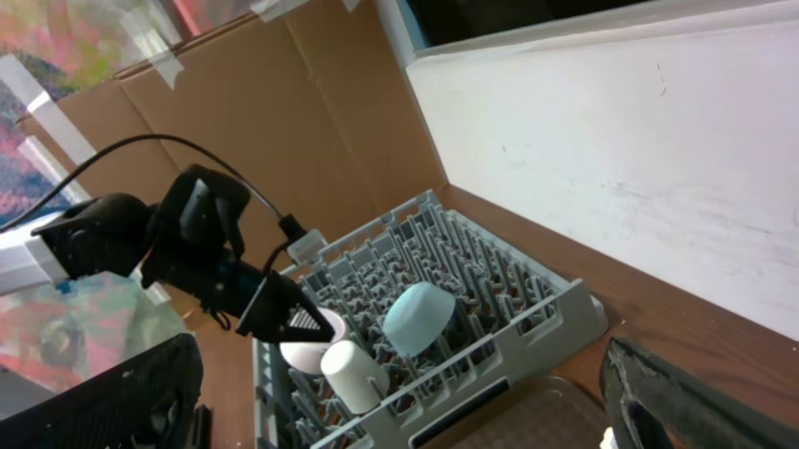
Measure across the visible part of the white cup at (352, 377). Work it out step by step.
Actual size ≈ 6.6 cm
Edges: (335, 392), (373, 359)
Size in the image = √((373 - 335)² + (392 - 359)²) = 50 px
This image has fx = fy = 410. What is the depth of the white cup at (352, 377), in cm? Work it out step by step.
Distance = focal length · actual size / size in the image = 410 · 6.6 / 50 = 54.1 cm
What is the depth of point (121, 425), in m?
0.070
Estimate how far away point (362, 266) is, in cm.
92.4
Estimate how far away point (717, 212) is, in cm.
45.7
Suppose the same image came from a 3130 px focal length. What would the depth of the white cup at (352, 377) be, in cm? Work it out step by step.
Distance = focal length · actual size / size in the image = 3130 · 6.6 / 50 = 413.2 cm
